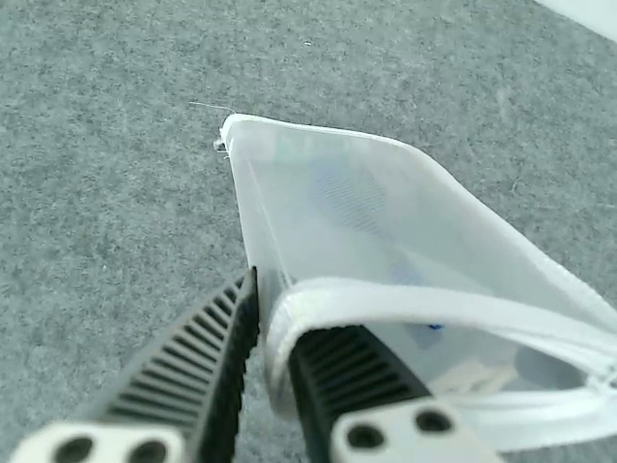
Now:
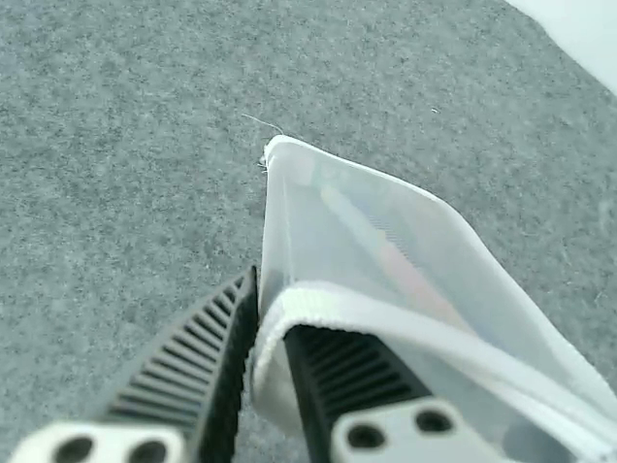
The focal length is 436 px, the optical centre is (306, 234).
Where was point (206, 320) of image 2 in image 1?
on the gripper
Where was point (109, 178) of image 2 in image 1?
out of view
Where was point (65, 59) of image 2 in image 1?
out of view
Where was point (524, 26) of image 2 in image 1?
out of view
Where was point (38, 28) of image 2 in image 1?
out of view
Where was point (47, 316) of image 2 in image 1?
out of view
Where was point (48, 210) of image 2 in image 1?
out of view
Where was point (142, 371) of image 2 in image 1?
on the gripper
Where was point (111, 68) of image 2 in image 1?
out of view
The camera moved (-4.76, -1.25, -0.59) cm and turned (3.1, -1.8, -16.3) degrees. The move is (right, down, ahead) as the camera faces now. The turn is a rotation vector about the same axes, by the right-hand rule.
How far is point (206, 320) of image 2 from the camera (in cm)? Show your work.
In image 1: it moves with the camera, so can't triangulate
Estimated depth ≈ 10.7 cm
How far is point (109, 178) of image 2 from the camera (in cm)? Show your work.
In image 1: out of view, so can't triangulate
Estimated depth ≈ 26.6 cm
